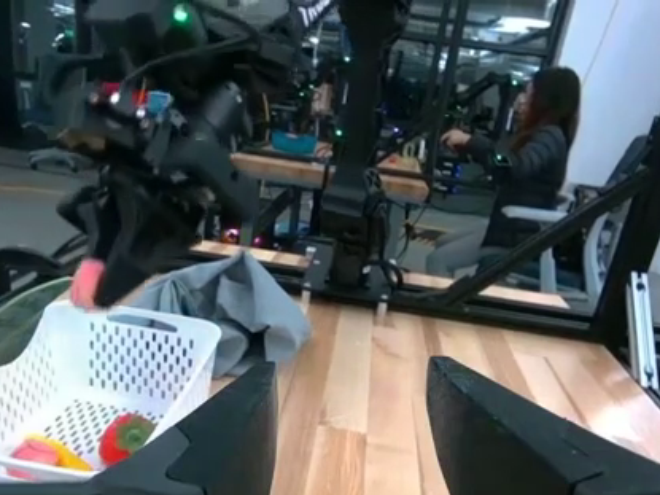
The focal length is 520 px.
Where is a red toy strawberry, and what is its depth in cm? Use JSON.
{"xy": [129, 430], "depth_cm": 36.6}
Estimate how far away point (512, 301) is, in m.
0.777
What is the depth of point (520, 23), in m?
4.250
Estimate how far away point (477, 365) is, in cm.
60.5
